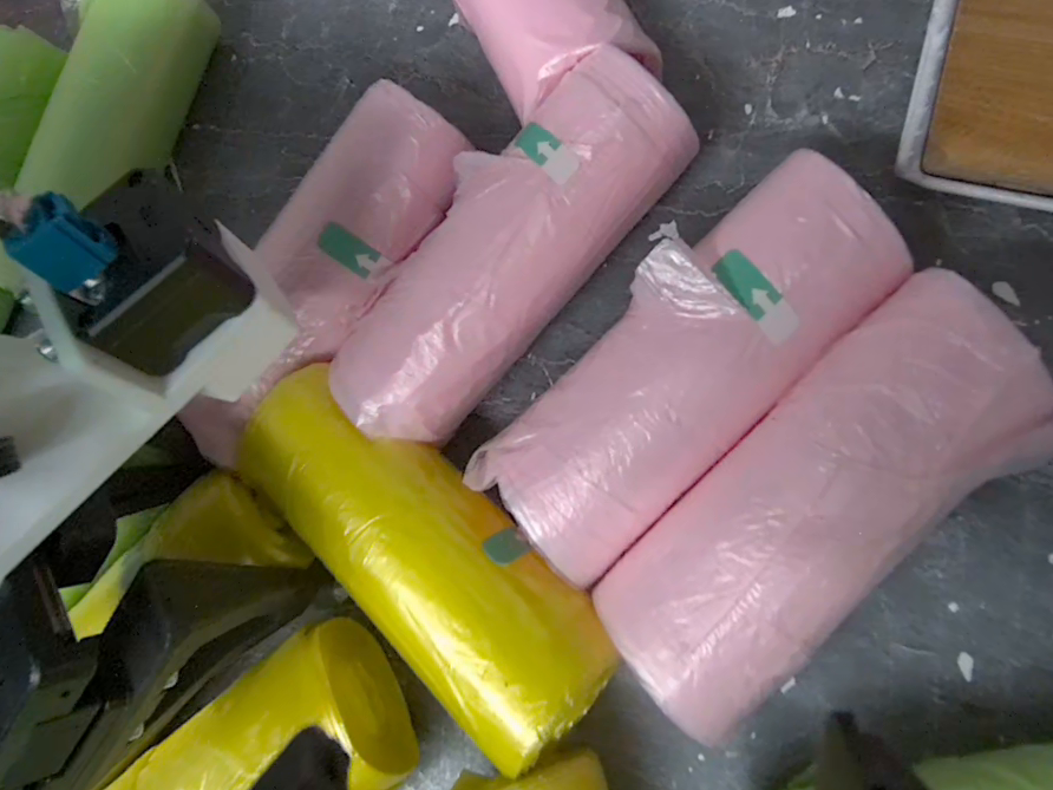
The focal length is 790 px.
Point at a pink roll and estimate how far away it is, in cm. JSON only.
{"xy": [916, 415], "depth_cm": 20.3}
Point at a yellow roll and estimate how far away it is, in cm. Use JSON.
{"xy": [491, 626], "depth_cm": 21.9}
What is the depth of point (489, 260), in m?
0.247
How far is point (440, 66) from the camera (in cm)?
32.9
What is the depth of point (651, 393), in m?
0.225
